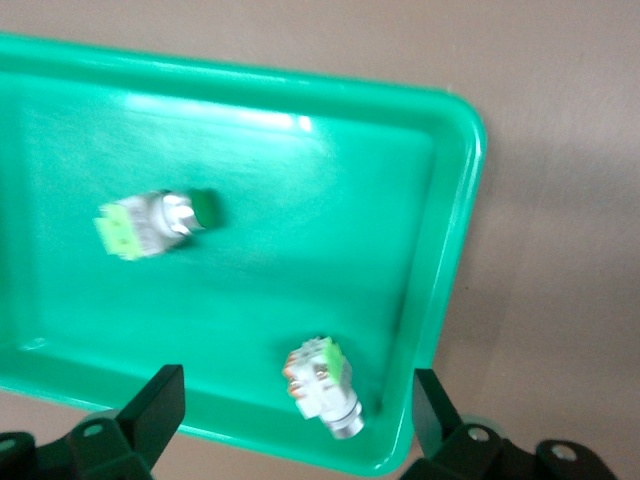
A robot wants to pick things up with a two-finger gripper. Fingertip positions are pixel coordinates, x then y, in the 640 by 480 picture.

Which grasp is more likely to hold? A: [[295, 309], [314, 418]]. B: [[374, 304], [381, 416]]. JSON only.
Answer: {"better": "A", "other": "slips"}

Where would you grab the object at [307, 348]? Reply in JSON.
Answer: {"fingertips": [[288, 335], [369, 420]]}

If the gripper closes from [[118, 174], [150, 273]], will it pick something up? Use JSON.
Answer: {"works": true}

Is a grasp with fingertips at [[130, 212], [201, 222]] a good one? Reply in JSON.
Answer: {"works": false, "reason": "too_narrow"}

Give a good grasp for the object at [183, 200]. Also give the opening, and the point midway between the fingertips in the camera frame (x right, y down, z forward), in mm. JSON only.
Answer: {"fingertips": [[149, 173], [182, 258]], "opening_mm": 60, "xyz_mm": [-103, -18, 255]}

